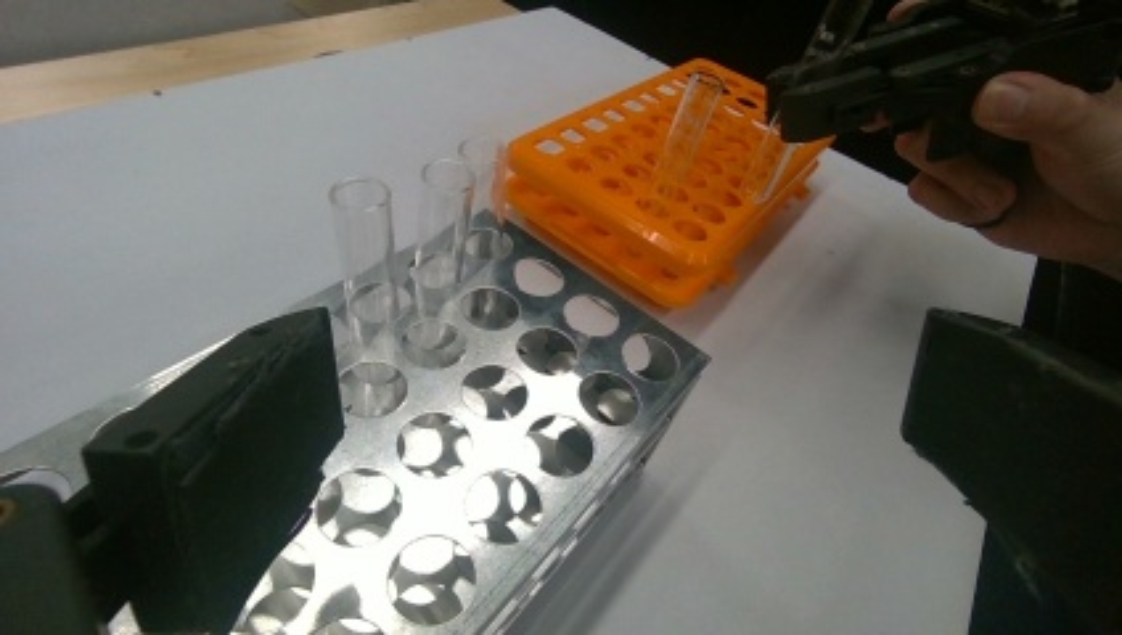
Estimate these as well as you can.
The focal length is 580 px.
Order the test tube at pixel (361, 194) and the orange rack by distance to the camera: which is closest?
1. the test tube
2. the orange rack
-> 1.
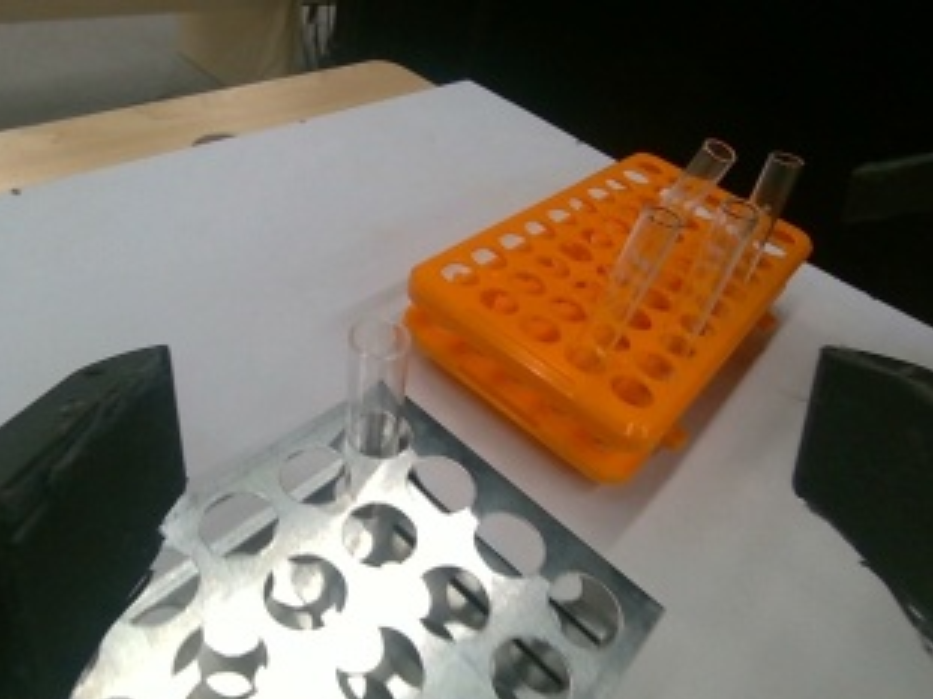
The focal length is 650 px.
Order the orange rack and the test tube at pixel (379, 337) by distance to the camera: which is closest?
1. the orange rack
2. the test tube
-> 2.
